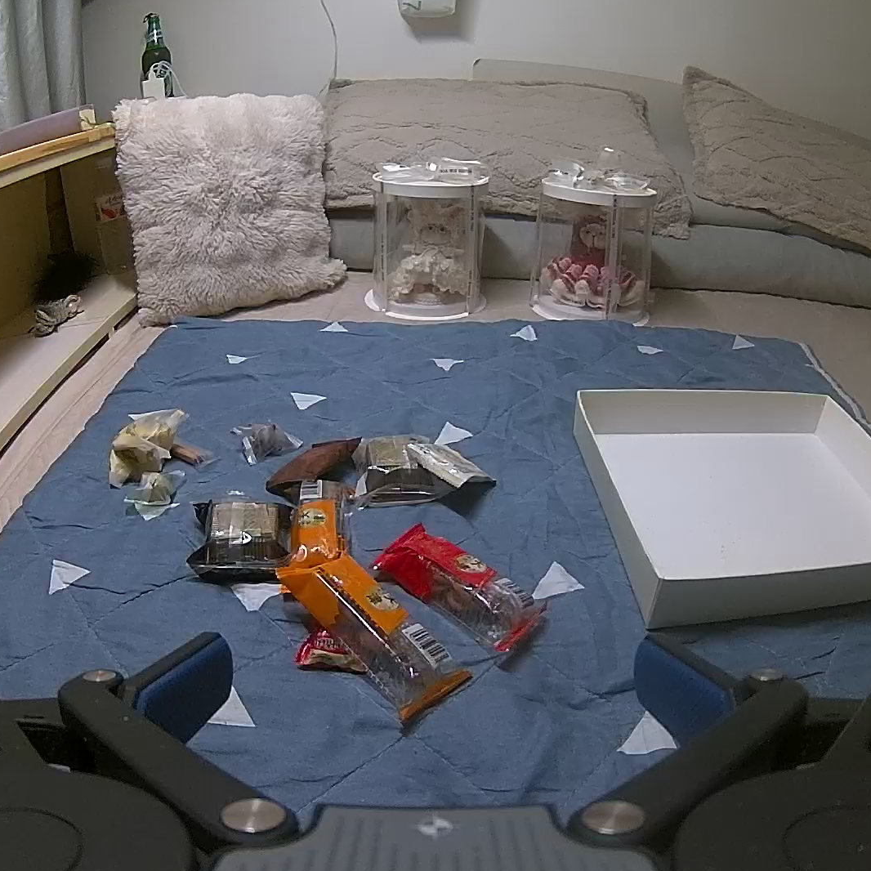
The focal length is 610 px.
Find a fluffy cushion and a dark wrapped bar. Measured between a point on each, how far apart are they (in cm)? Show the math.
Fluffy cushion: at (222, 202), depth: about 80.6 cm
Dark wrapped bar: at (239, 542), depth: about 43.5 cm
Offset in the image plane: about 51.2 cm
Depth offset = 80.6 - 43.5 = 37.1 cm
Distance = sqrt(offset in the image plane^2 + depth offset^2) = sqrt(51.2^2 + 37.1^2) = 63.2 cm
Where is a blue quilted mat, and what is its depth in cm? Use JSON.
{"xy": [516, 390], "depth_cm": 70.4}
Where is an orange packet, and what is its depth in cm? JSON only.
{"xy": [381, 623], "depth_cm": 38.0}
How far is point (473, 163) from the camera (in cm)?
88.8
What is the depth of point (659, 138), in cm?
121.0
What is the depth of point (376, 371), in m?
0.74
